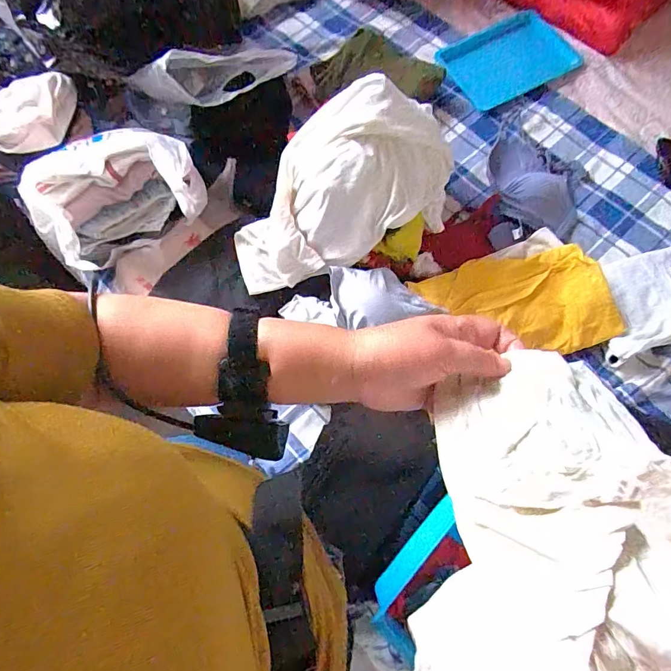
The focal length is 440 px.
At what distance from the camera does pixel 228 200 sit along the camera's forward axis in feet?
2.651

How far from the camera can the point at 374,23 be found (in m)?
1.075

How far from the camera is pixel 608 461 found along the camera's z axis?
0.873 ft

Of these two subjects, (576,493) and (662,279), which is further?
(662,279)

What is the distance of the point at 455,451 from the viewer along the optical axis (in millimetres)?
293

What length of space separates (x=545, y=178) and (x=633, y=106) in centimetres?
30.8

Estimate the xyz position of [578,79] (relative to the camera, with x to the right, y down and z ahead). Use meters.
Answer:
(0.541, -0.571, 0.986)

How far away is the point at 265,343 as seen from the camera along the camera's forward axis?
31.5cm

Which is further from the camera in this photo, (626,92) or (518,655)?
(626,92)

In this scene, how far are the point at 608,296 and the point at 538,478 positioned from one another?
0.565 meters

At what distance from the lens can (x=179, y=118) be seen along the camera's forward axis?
0.964m

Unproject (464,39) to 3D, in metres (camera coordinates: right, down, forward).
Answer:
(0.296, -0.678, 1.015)

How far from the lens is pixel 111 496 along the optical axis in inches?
7.89

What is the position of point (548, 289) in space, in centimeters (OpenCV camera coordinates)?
(36.4, -7.8, 75.3)

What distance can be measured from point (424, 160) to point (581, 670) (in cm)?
64.6

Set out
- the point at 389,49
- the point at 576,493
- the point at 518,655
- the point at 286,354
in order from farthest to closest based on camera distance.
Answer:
the point at 389,49
the point at 286,354
the point at 576,493
the point at 518,655

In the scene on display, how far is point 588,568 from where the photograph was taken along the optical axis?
23.0 centimetres

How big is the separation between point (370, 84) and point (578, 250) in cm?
43.4

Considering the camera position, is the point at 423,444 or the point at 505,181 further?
the point at 505,181

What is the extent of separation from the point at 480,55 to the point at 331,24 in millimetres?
375

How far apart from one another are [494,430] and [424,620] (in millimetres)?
126

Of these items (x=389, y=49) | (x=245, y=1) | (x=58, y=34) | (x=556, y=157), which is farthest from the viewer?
(x=245, y=1)

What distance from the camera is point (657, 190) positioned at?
2.859ft
